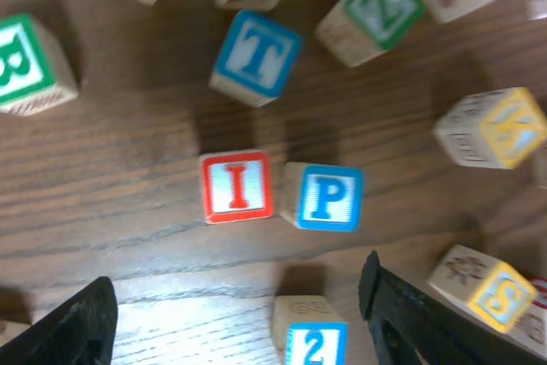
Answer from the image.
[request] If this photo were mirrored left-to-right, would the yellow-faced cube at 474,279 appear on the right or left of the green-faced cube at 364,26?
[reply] Left
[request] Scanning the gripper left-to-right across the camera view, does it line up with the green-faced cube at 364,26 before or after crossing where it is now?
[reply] After
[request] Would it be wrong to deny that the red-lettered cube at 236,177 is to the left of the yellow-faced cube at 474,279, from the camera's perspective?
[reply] Yes
